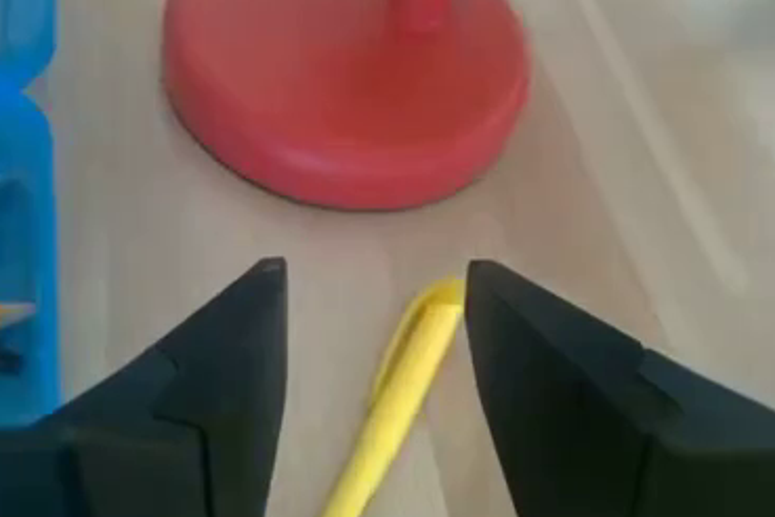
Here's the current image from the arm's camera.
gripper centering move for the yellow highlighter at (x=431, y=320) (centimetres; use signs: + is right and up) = 2.4, -5.7
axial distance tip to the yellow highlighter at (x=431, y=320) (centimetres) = 8.9
